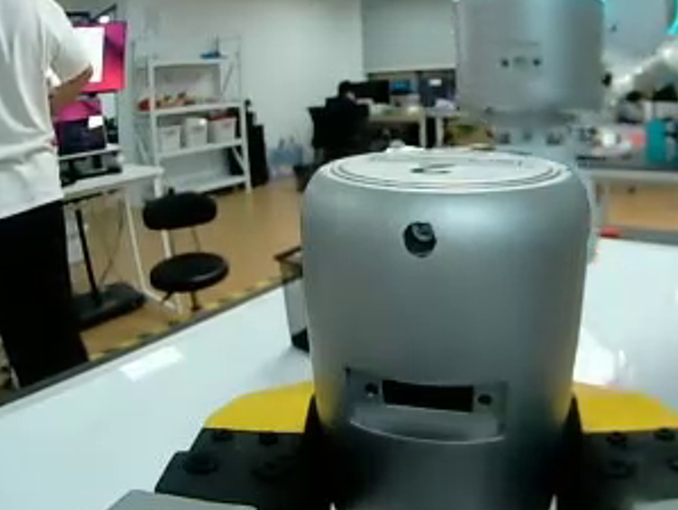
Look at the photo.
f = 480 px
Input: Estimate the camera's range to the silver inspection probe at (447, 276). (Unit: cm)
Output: approximately 6.7 centimetres
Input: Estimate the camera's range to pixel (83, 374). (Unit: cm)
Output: approximately 45.0 centimetres
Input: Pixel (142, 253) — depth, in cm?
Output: approximately 344.7 centimetres
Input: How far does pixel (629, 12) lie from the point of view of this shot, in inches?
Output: approximately 10.6 inches
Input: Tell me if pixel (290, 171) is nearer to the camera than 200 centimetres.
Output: no
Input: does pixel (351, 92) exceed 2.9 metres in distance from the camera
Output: yes
